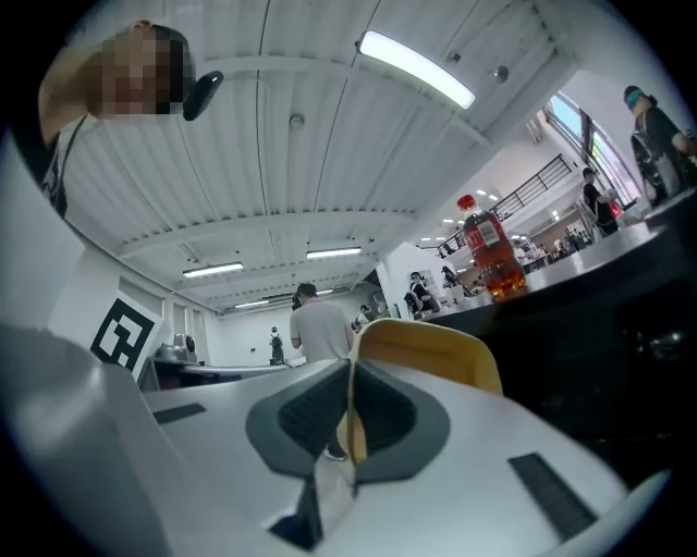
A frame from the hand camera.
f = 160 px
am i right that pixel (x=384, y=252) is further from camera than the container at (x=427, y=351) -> yep
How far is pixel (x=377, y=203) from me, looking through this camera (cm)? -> 262.0 centimeters
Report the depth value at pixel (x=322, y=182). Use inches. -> 75.7 inches
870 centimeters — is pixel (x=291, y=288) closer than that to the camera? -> yep
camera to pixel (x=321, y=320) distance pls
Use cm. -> 122.2 centimeters
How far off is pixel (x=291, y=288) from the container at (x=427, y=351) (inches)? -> 198.3 inches
